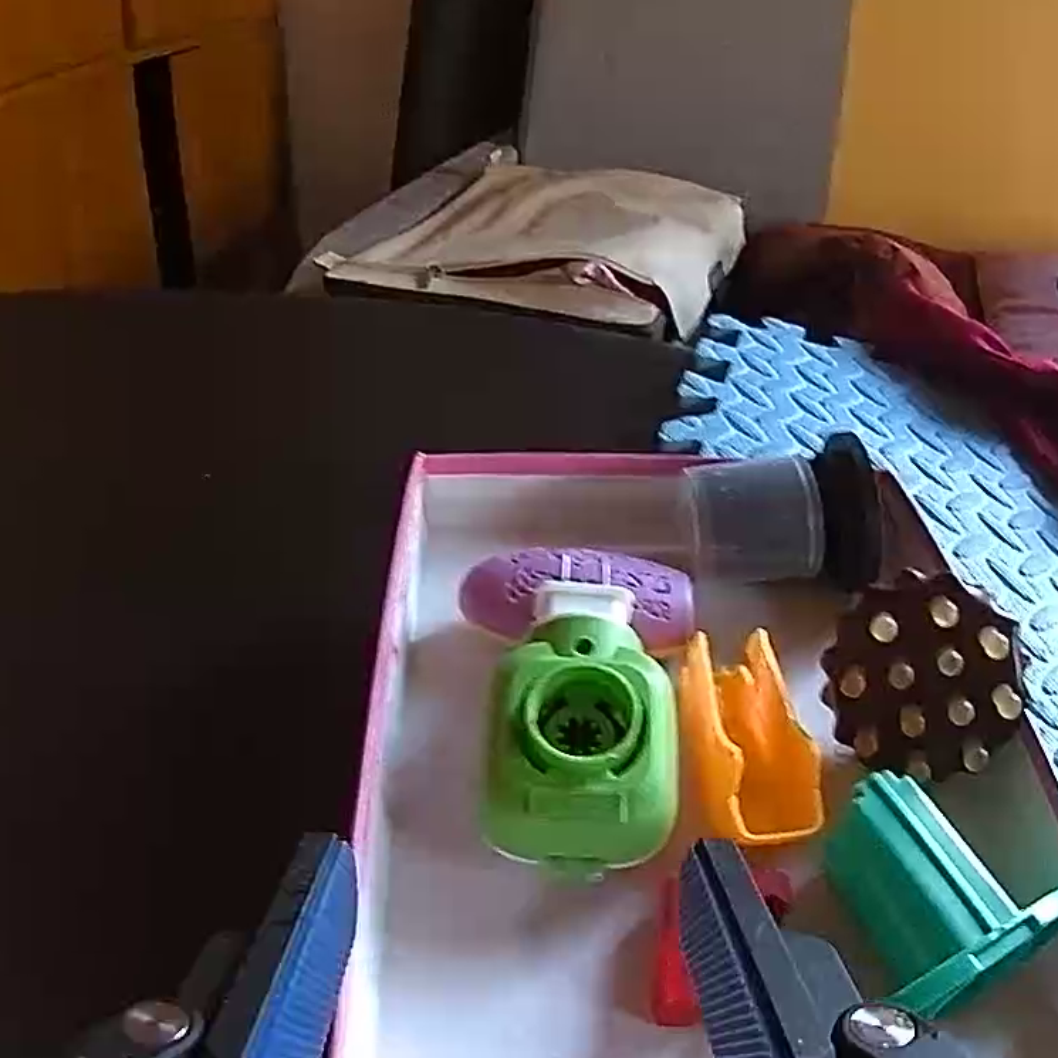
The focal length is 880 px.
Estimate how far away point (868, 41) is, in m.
0.763
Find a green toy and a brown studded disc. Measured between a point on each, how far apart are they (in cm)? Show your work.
Green toy: at (578, 797), depth ≈ 20.3 cm
Brown studded disc: at (926, 695), depth ≈ 23.1 cm
Difference across the image ≈ 10.6 cm
Depth difference = 23.1 − 20.3 = 2.8 cm
Straight-line distance = √(difference across the image² + depth difference²) = √(10.6² + 2.8²) = 11.0 cm
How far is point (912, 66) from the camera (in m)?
0.757
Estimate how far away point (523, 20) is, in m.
0.941
